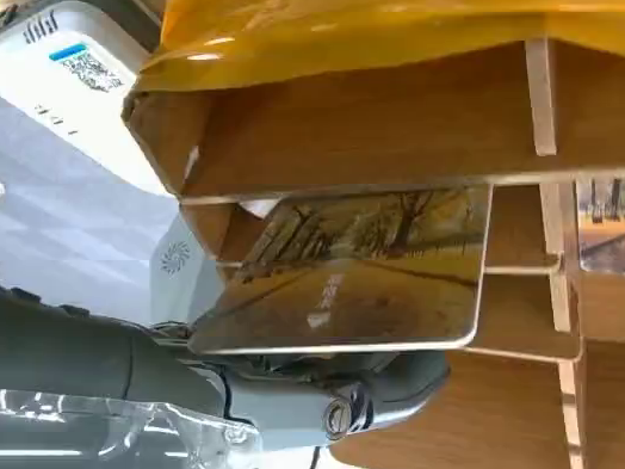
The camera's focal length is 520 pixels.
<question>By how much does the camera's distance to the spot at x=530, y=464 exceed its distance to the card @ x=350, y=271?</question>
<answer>3.4 inches</answer>
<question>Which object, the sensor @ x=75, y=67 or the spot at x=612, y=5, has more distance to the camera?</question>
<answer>the sensor @ x=75, y=67</answer>
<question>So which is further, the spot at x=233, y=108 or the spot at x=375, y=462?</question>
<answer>the spot at x=375, y=462</answer>
